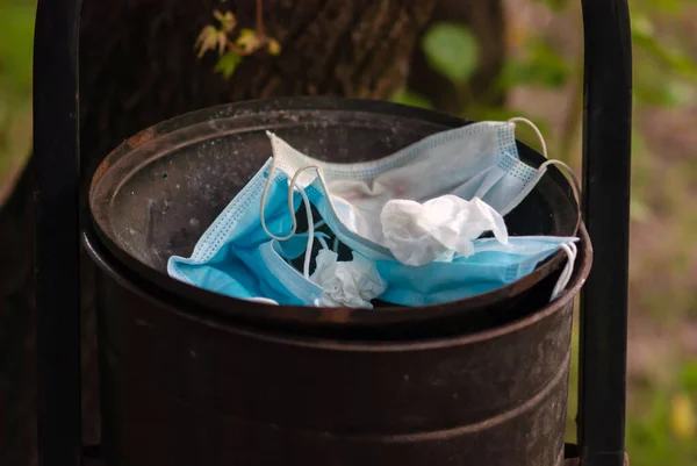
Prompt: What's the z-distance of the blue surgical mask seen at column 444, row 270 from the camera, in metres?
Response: approximately 0.922 metres

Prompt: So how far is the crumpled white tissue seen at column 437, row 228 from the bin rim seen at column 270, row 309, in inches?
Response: approximately 5.3 inches

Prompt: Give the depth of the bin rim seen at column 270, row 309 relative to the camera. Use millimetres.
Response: approximately 815 millimetres

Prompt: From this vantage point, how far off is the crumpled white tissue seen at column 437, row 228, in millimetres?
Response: approximately 900 millimetres

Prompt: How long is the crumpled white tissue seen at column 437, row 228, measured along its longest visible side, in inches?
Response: approximately 2.8 inches

